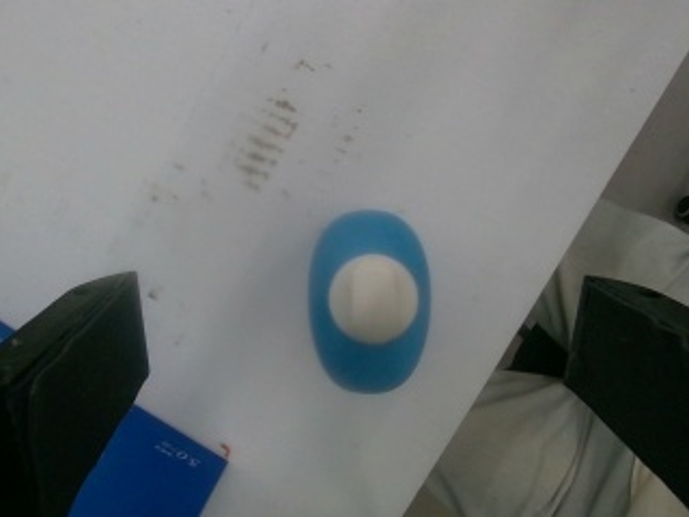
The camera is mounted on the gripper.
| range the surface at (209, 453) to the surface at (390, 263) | 26.9 centimeters |
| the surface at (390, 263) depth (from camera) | 17.1 centimeters |
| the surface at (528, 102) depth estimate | 35.8 centimeters |
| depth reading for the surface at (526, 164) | 36.0 centimeters |
